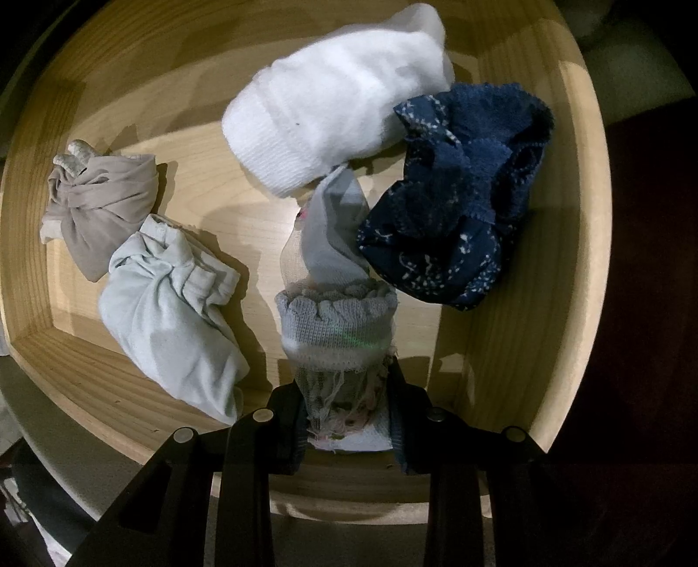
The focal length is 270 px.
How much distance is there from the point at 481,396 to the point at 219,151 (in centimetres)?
17.7

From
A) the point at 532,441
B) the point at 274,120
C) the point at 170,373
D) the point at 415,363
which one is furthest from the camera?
the point at 415,363

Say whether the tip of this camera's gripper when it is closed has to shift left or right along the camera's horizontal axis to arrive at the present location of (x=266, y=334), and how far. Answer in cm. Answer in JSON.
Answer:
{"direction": "left", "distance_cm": 4.2}

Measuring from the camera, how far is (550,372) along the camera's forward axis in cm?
6.5

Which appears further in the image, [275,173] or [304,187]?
[304,187]

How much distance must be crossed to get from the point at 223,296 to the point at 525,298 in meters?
0.128

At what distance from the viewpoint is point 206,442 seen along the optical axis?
6.4 cm

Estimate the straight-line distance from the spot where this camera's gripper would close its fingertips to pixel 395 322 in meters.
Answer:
0.033

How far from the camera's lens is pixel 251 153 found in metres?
0.082

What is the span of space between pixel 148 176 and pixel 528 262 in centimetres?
18.0

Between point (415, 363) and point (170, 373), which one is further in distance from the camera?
point (415, 363)

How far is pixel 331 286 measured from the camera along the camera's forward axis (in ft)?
0.298

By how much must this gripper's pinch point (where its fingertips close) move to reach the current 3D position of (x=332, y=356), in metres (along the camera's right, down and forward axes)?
(-0.006, -0.017, -0.045)

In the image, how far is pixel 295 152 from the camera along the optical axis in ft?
0.272

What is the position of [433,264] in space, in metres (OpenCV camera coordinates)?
(0.025, -0.009, 0.075)

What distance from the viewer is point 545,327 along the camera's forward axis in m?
0.070

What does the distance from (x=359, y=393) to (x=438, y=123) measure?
8.9cm

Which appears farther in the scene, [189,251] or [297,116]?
[189,251]

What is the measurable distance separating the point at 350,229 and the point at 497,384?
86 millimetres

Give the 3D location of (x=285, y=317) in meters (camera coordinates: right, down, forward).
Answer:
(-0.020, 0.007, 0.088)

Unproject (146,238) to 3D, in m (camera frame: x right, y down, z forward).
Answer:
(-0.103, -0.030, 0.109)

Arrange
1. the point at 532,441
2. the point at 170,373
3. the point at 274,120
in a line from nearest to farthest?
the point at 532,441, the point at 274,120, the point at 170,373

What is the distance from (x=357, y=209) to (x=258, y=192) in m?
0.054

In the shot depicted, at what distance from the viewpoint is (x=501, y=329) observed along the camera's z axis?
99 mm

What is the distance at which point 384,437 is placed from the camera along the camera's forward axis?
90mm

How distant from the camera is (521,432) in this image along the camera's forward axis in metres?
0.061
